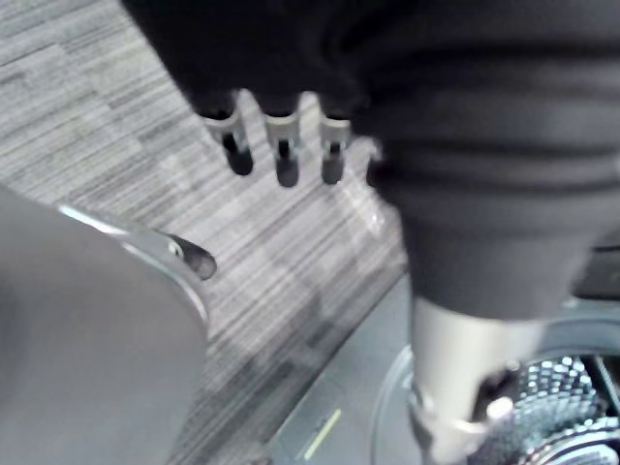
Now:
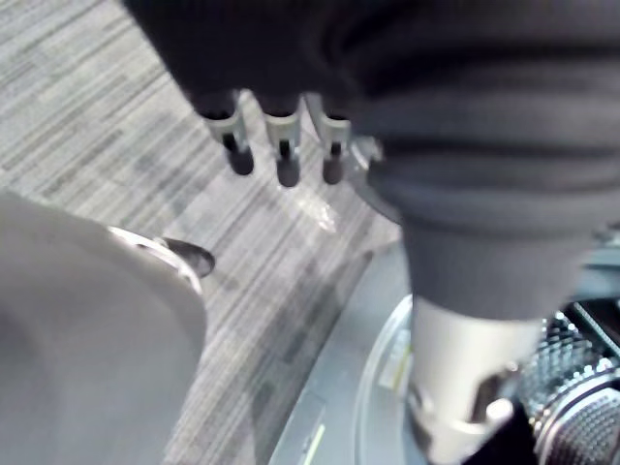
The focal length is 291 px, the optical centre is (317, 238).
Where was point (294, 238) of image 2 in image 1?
[341, 234]
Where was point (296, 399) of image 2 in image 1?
[311, 382]
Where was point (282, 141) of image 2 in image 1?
on the gripper
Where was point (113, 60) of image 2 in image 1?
hidden
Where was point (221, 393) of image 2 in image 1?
[249, 359]
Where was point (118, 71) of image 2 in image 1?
hidden
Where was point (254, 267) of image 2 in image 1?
[301, 252]
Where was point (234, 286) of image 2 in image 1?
[281, 265]
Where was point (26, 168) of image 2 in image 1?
[129, 112]
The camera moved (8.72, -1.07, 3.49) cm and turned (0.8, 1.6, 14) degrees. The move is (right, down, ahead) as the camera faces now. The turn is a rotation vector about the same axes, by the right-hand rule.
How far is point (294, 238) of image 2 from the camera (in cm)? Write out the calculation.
Match in image 1: (341, 234)
Lens distortion: small
Without the rotation = (341, 234) rotated by (-0.8, -1.6, -14) degrees = (332, 233)
Parallax in x = 332 - 294 = 38 px
Pixels from centre = 332 - 317 = 15 px
Depth = (focal length * move right - pixels from centre * move ahead) / parallax = (291 * 8.72 - 15 * 3.49) / 38 = (2537.52 - 52.35) / 38 = 2485.17 / 38 = 65.4 cm
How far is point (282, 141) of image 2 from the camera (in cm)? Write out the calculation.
Match in image 1: it moves with the camera, so can't triangulate
Estimated depth ≈ 14.4 cm
